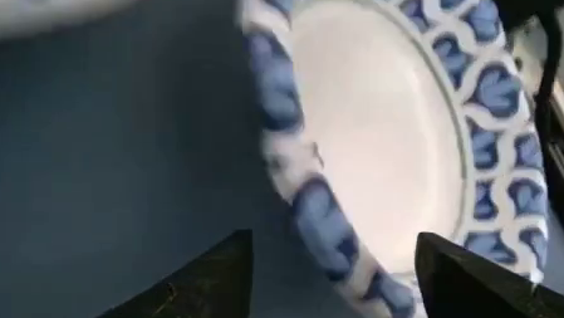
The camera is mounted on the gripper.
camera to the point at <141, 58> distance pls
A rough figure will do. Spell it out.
Twelve centimetres.
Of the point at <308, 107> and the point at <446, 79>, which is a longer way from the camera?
The point at <446, 79>.
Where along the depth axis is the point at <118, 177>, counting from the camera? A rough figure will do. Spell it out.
Eleven centimetres.
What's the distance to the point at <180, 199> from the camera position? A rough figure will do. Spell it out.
Eleven centimetres.
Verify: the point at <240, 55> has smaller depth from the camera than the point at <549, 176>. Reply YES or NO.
YES.
